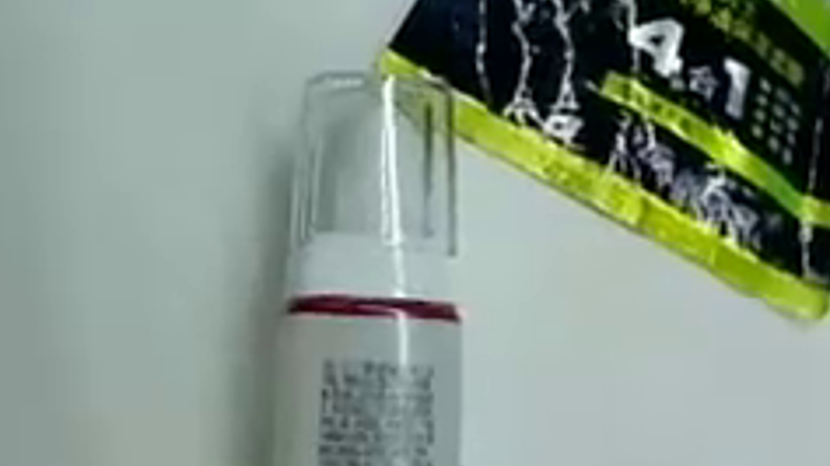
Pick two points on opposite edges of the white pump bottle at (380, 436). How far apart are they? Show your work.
Actual size ≈ 2.9 cm
Endpoints: (271, 436), (460, 436)
Size in the image = 460 − 271 = 189 px
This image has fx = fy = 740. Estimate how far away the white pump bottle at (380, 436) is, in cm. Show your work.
Depth = focal length × actual size ÷ size in the image = 740 × 2.9 ÷ 189 = 11.4 cm
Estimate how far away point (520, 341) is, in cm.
13.8
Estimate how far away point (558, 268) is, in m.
0.144
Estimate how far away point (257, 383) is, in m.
0.130
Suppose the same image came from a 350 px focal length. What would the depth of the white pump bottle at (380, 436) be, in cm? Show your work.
Depth = focal length × actual size ÷ size in the image = 350 × 2.9 ÷ 189 = 5.4 cm
